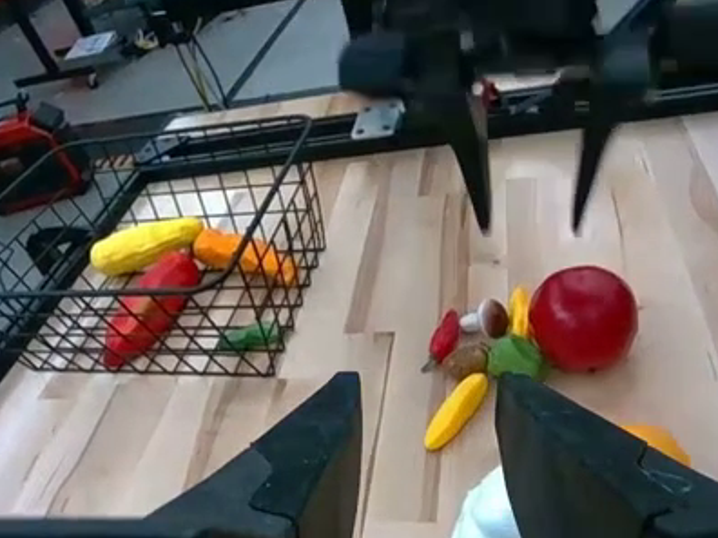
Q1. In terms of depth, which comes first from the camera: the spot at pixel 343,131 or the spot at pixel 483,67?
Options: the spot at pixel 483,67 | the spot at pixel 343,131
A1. the spot at pixel 483,67

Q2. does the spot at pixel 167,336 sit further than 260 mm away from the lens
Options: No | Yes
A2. Yes

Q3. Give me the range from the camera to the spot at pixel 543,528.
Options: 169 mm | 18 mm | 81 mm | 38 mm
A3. 81 mm

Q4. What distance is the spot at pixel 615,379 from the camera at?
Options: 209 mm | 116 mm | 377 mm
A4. 377 mm

